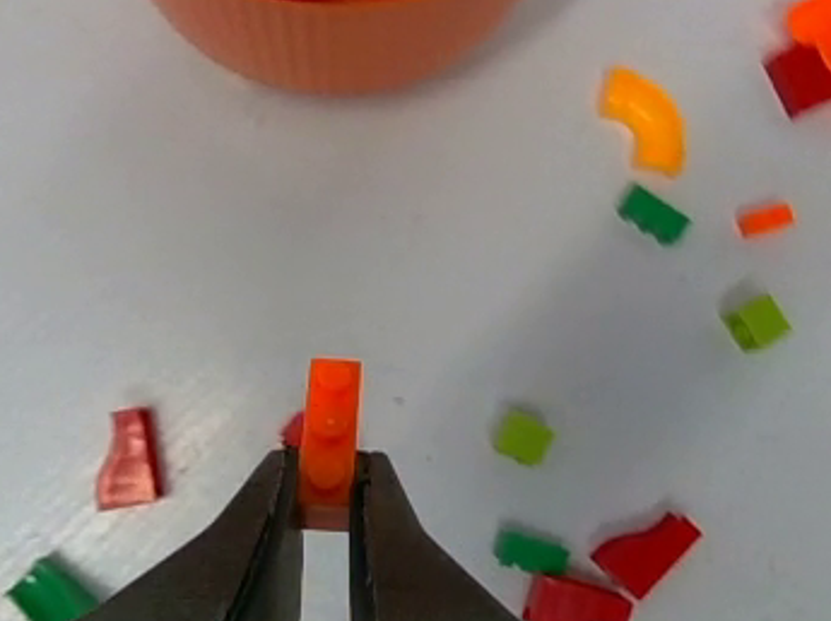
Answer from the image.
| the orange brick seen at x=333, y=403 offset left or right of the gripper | right 0.1 cm |
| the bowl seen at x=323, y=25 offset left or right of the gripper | left 0.7 cm |
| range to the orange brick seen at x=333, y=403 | 14.2 cm |
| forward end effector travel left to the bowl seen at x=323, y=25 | 14.6 cm |
